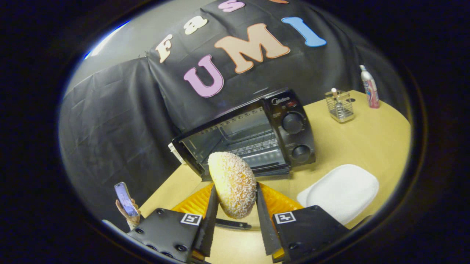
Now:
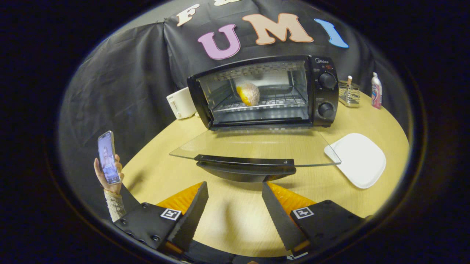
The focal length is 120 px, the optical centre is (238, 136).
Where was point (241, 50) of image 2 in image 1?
[225, 83]
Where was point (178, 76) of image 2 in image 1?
[177, 118]
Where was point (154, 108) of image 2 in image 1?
[161, 151]
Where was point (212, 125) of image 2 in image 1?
[205, 176]
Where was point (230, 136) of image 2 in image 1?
hidden
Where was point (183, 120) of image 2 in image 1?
hidden
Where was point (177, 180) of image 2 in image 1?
hidden
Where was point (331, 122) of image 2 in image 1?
[313, 160]
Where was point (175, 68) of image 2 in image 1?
[172, 110]
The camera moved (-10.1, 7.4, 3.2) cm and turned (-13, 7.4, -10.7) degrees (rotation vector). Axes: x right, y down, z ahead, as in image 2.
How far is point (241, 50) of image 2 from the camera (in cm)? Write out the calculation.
Match in image 1: (225, 83)
Lens distortion: too large to triangulate
Depth by eye ≈ 55.6 cm
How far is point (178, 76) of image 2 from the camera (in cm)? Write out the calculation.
Match in image 1: (177, 118)
Lens distortion: too large to triangulate
Depth by eye ≈ 77.7 cm
